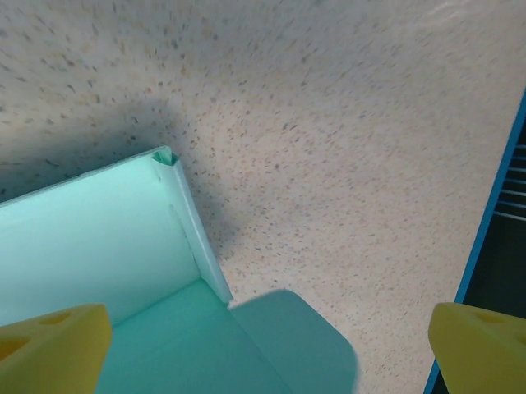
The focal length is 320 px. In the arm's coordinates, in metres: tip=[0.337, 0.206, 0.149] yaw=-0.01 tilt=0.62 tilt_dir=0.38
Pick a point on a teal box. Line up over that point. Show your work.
Teal box: pixel (113, 235)
Going straight down, the gripper lands at: (147, 213)
Error right in the picture ≈ -0.021 m
Error up in the picture ≈ -0.011 m
Picture right, in the arm's axes = (cos(yaw), sin(yaw)) = (cos(-0.01), sin(-0.01)) = (1.000, -0.010)
Picture up, in the arm's axes = (-sin(yaw), cos(yaw)) = (0.010, 1.000)
Move = error right × picture right + error up × picture up = -0.021 × (1.000, -0.010) + (-0.011) × (0.010, 1.000) = (-0.021, -0.011) m
Goal = tip + move = (0.337, 0.206) + (-0.021, -0.011) = (0.316, 0.195) m
Length of the move = √((-0.021)² + (-0.011)²) = 0.024 m
Lined up before moving (within 0.02 m)? 0.024 ≥ 0.02, so no
